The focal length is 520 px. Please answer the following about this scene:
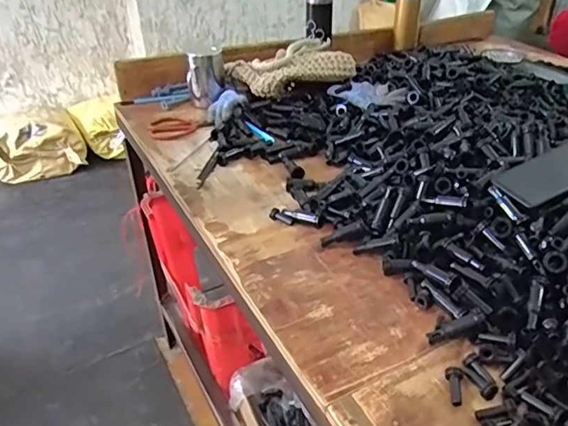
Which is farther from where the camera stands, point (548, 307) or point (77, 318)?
point (77, 318)

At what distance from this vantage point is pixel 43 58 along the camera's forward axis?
2.529 m

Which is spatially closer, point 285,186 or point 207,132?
point 285,186

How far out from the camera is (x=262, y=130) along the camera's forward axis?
1006 millimetres

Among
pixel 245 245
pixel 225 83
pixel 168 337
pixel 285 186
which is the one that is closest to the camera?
pixel 245 245

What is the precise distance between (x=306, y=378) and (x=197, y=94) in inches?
29.38

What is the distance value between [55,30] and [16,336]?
150.2cm

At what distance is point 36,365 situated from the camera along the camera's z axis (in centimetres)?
146.6

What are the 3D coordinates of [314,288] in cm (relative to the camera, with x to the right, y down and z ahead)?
(3.9, 9.3, 64.6)

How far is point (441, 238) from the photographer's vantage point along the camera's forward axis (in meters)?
0.669

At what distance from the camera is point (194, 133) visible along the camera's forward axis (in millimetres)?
1008

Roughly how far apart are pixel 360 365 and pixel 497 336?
14.9 cm

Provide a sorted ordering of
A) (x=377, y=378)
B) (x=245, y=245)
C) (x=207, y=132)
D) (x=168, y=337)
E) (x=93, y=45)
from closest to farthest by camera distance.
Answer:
(x=377, y=378)
(x=245, y=245)
(x=207, y=132)
(x=168, y=337)
(x=93, y=45)

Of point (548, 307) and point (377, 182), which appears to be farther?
point (377, 182)

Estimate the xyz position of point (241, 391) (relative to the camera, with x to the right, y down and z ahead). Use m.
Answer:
(-0.089, 0.376, 1.101)

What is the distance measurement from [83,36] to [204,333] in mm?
1988

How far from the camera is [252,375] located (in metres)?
1.151

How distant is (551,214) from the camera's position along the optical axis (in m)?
0.627

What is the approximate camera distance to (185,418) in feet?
4.442

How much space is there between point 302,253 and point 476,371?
274 millimetres

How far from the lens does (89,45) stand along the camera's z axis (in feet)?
8.161

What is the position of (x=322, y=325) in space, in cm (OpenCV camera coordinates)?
(4.5, 13.0, 59.8)

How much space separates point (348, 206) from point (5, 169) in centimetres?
187.6
